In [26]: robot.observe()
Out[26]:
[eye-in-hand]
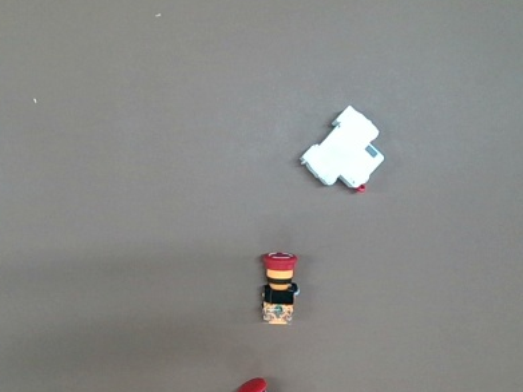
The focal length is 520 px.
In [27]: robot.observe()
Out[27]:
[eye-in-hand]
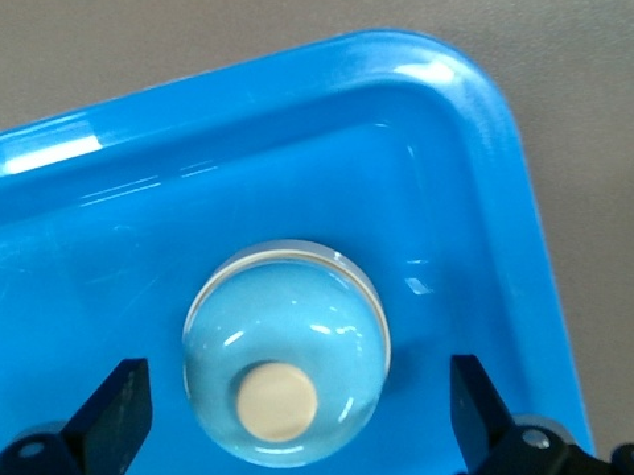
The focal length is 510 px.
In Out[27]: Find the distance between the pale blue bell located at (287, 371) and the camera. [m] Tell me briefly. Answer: It's roughly 0.124 m from the lens.
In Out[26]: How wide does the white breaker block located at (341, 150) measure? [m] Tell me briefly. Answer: 0.078 m wide.
